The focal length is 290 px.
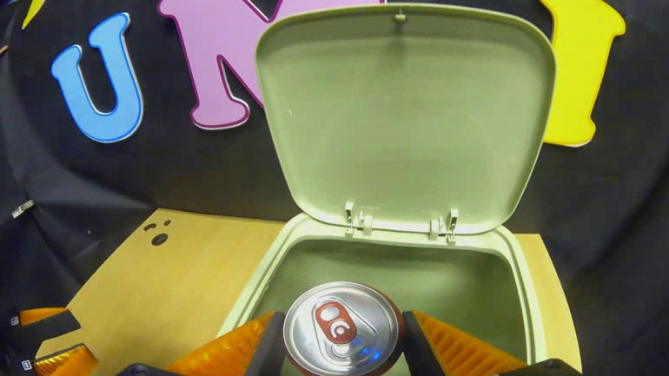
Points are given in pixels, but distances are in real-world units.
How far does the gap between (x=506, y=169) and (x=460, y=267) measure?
0.133 meters

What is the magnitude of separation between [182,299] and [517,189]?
1.979ft

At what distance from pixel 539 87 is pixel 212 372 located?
9.06 inches

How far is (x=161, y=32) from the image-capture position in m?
0.301

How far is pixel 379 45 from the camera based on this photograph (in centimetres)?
14.1

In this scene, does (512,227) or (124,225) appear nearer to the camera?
(512,227)

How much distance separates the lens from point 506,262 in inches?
7.10

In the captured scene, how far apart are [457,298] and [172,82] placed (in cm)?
53.4

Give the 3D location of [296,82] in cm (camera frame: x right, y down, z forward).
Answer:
(-2.5, -7.9, 17.1)

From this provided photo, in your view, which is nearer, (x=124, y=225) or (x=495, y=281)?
(x=495, y=281)

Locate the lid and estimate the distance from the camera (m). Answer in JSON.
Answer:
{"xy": [406, 114], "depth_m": 0.169}

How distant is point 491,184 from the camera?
182 millimetres

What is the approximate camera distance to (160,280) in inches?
20.51

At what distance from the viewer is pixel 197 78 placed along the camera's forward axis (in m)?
0.357

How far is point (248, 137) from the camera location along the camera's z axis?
0.434m

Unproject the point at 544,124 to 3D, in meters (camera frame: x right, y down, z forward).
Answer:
(0.131, -0.048, 0.135)

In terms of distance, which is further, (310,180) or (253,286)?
(310,180)

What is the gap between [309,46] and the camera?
0.494 feet
